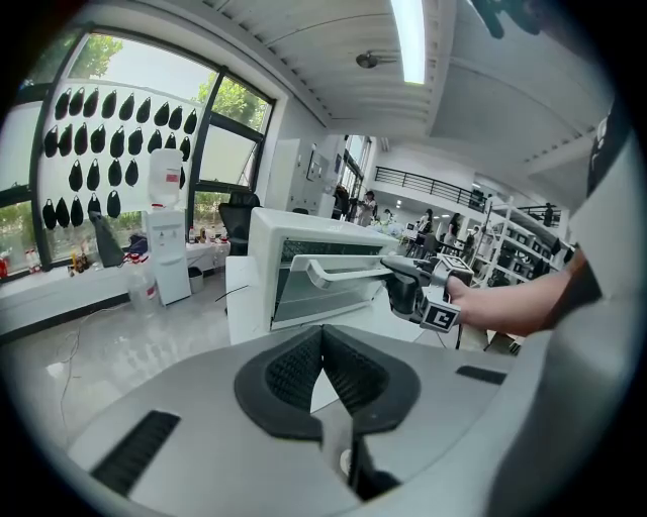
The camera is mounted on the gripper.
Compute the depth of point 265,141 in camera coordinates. The camera is 1899 millimetres from point 265,141.
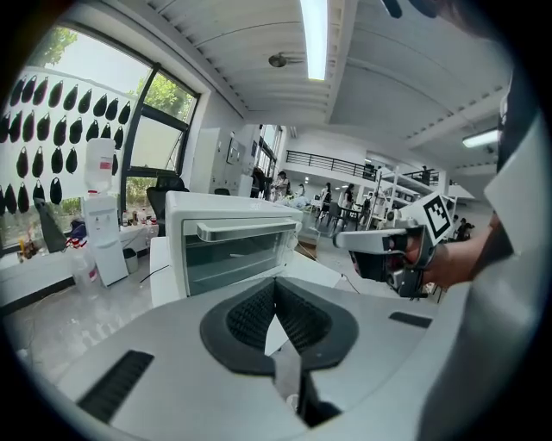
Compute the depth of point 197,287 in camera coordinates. The camera is 279 millimetres from point 197,287.
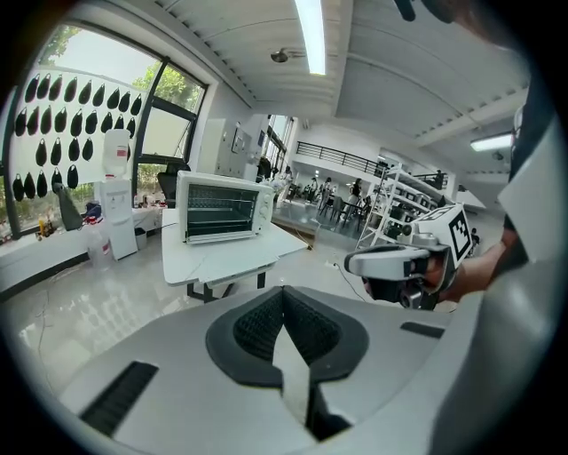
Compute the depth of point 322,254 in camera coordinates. The camera is 2374 millimetres from point 322,254.
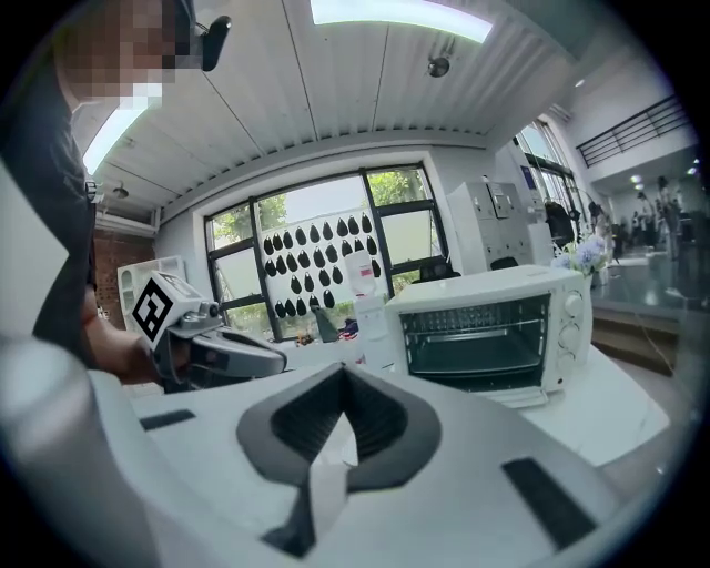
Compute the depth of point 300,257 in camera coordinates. The camera is 2276 millimetres from point 300,257.
